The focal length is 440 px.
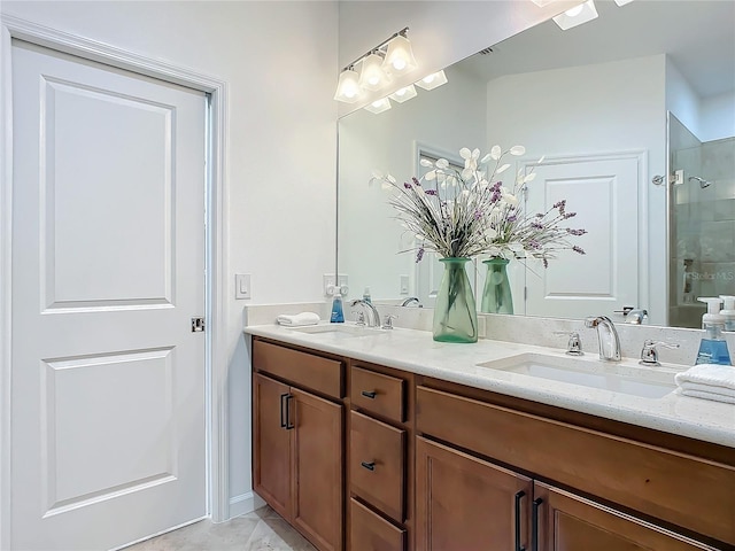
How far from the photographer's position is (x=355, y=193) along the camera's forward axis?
93.4 inches

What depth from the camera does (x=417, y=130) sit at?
2068mm

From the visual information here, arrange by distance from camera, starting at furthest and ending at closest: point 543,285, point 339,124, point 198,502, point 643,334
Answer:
1. point 339,124
2. point 198,502
3. point 543,285
4. point 643,334

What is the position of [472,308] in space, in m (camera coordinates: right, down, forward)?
(0.39, 0.12, 1.61)

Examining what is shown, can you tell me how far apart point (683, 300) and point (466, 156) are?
0.92 meters

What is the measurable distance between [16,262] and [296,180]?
1.21 metres

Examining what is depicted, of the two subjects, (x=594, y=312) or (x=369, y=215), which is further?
(x=369, y=215)

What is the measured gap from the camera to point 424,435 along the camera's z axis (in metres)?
1.20

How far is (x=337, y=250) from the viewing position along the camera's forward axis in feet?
7.97

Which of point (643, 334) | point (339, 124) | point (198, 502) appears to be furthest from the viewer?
point (339, 124)

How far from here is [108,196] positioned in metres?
1.76

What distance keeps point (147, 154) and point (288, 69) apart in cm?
84

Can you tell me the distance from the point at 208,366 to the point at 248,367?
0.18 metres

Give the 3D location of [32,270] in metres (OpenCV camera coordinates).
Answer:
(-1.23, -0.02, 1.61)

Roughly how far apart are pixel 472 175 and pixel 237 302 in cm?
119

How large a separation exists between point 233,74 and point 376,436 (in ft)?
5.65

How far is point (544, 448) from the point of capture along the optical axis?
92 cm

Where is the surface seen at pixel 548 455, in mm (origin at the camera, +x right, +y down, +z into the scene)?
(379, 377, 917)

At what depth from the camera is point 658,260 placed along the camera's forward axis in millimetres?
1311

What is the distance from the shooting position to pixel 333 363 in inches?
59.6

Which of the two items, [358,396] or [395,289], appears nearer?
[358,396]

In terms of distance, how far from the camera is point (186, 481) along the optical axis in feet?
6.42

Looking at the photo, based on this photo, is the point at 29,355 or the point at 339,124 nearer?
the point at 29,355
